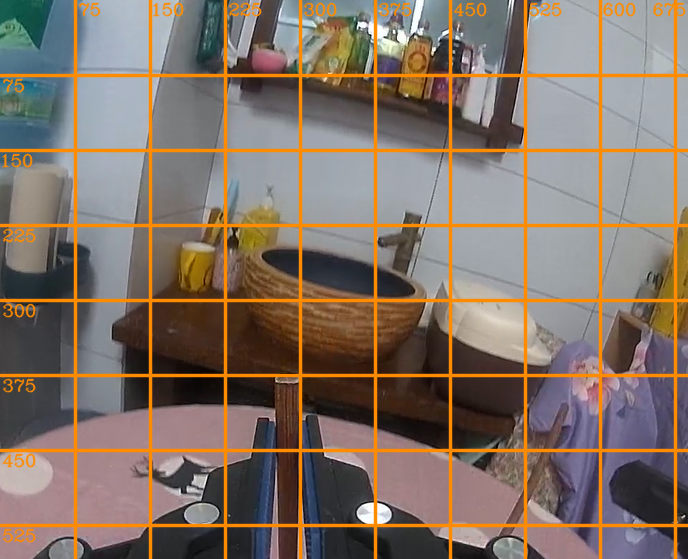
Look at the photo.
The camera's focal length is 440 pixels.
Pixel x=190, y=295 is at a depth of ninety-eight centimetres.
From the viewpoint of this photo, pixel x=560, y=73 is one hundred four centimetres away.
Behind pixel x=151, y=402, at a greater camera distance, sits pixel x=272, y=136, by thirty centimetres.
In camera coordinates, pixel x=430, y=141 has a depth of one hundred ten centimetres.
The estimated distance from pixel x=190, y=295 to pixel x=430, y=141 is seventy-two centimetres.
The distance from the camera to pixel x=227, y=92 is one hundred eight centimetres.
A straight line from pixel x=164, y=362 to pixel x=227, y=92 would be seventy-three centimetres long.
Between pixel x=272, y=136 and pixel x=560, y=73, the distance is eighty-four centimetres.
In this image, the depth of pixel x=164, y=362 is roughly seventy-seven centimetres.
